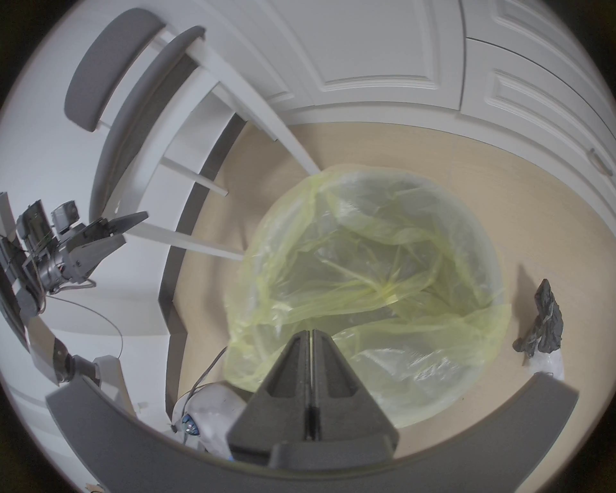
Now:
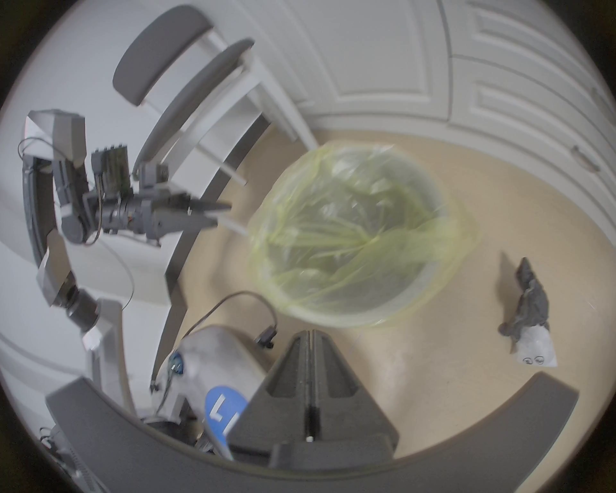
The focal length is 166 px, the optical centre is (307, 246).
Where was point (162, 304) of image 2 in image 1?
[161, 334]
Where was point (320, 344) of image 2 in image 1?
on the gripper
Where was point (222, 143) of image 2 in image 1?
[194, 152]
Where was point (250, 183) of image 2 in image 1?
[231, 193]
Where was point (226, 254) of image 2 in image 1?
[217, 276]
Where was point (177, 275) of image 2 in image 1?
[171, 297]
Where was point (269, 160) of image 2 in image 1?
[249, 165]
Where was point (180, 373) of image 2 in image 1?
[196, 434]
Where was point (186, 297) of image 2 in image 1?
[184, 321]
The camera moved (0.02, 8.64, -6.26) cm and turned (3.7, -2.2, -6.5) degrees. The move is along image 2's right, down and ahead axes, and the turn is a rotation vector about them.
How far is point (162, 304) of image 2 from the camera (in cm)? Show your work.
Same point in image 1: (161, 334)
Lens distortion: too large to triangulate
Depth by eye: about 62.0 cm
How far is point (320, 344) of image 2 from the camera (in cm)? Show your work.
Same point in image 1: it moves with the camera, so can't triangulate
Depth by eye: about 7.3 cm
